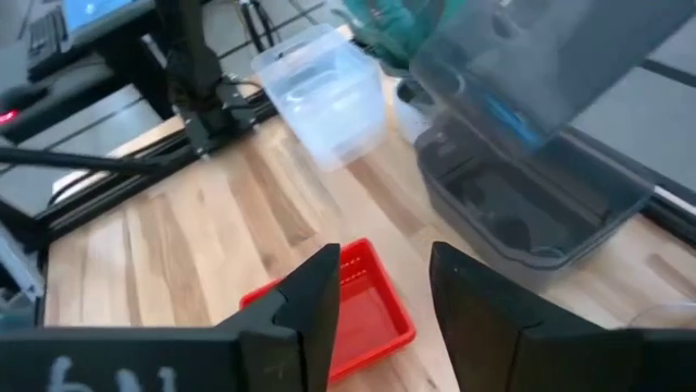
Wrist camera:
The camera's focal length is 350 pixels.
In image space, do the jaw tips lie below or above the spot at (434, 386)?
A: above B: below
A
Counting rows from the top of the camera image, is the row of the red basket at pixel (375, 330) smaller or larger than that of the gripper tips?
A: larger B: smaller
A
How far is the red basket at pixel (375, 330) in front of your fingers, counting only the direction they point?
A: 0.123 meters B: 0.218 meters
B
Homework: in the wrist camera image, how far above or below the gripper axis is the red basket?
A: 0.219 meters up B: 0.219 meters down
B
